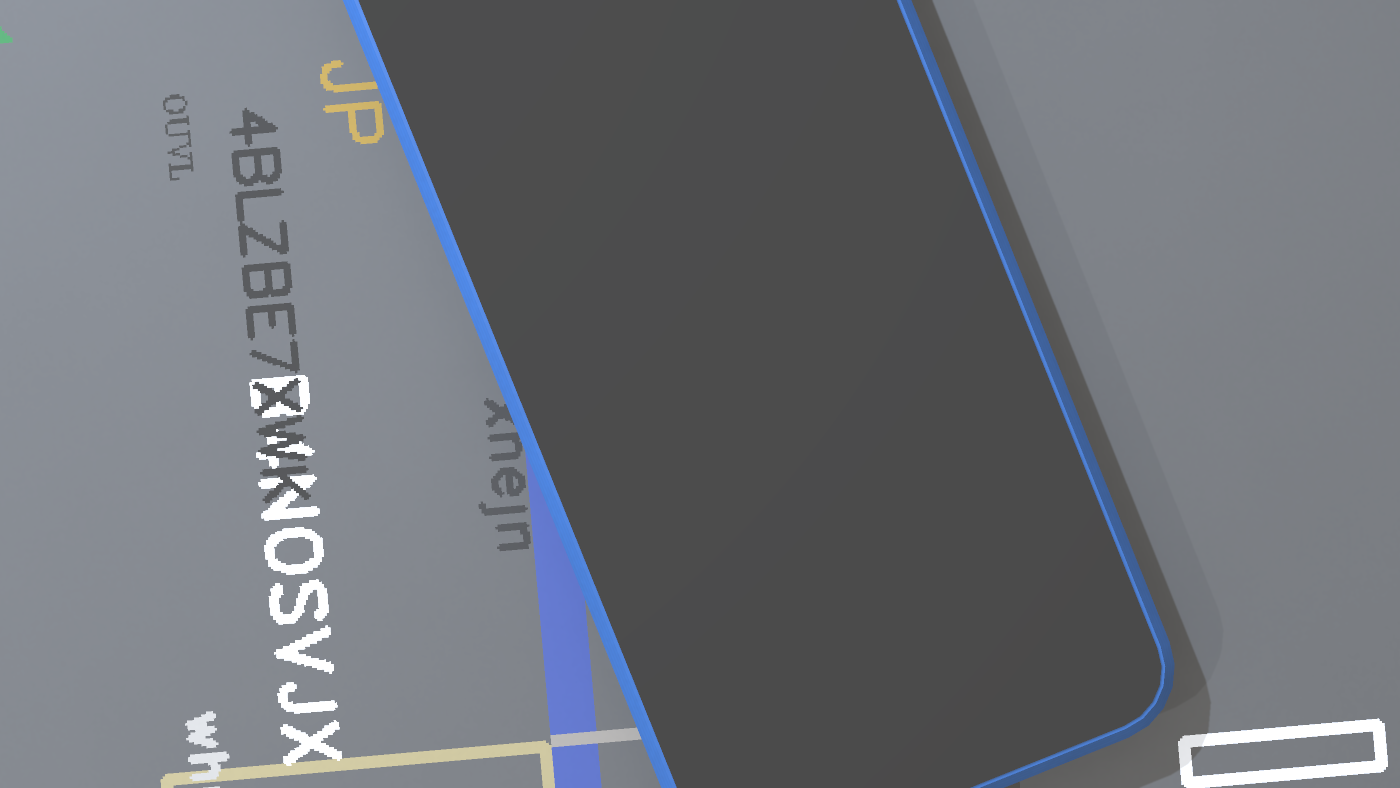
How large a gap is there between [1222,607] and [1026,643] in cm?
2.9

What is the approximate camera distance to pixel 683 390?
30.7 centimetres

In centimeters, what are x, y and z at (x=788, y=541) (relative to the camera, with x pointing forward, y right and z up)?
(30.7, 1.1, -1.9)

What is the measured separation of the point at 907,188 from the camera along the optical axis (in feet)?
1.00

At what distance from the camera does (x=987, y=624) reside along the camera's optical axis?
307 millimetres

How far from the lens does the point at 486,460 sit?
31.5 cm

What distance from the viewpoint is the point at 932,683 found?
30.7 cm

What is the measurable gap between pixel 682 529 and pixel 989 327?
0.156 feet

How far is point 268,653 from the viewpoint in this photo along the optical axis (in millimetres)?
315

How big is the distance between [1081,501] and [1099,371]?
1.9 centimetres

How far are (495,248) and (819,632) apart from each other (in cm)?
6.5

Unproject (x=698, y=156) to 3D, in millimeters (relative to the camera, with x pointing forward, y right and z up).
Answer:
(306, 0, 31)

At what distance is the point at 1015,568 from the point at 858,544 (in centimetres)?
2.1

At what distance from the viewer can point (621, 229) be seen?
0.31 metres

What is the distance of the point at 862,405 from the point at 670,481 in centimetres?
2.7

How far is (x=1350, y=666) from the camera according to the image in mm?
315

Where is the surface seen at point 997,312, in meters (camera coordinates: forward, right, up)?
(0.307, 0.038, 0.011)

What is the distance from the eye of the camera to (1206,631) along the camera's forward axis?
31.5 centimetres
